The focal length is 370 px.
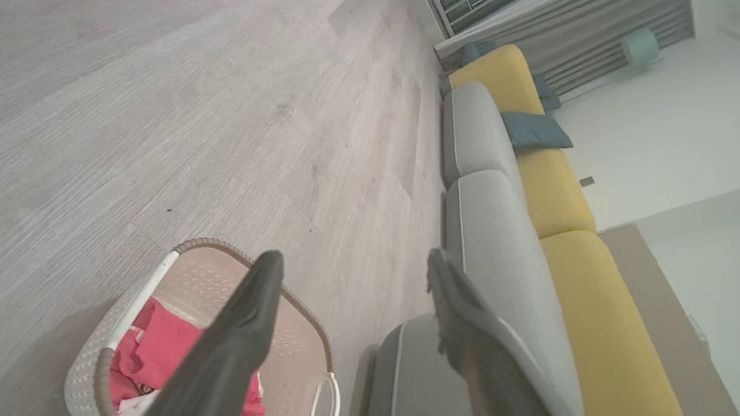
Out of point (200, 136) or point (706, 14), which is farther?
point (706, 14)

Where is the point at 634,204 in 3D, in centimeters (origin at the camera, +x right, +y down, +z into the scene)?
(179.1, -2.4, 243.5)

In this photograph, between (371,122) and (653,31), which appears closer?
(371,122)

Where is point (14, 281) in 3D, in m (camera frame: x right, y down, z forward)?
(-0.394, 0.082, 0.377)

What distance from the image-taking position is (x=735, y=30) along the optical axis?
3.160 metres

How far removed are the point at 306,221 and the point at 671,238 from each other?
2617 millimetres

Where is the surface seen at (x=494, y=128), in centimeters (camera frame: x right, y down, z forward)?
(78.8, -50.9, 230.6)

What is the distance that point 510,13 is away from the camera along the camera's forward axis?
11.658ft

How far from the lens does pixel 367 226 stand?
1.126 metres

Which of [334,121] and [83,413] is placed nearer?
[83,413]

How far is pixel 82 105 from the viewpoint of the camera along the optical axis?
1.681ft

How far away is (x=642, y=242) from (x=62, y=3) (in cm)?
275.3

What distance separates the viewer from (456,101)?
8.931 feet

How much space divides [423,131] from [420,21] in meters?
1.976

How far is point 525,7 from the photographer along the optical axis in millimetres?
3516

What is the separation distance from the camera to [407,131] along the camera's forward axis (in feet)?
6.205

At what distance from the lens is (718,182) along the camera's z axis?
7.250 ft

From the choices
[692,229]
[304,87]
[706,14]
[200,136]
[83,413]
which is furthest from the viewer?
[706,14]

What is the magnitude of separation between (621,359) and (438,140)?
1543 mm

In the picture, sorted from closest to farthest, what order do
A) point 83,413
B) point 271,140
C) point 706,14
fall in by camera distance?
point 83,413 < point 271,140 < point 706,14

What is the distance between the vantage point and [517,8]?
11.661ft

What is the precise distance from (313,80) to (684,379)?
6.634 ft

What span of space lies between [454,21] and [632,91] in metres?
1.888
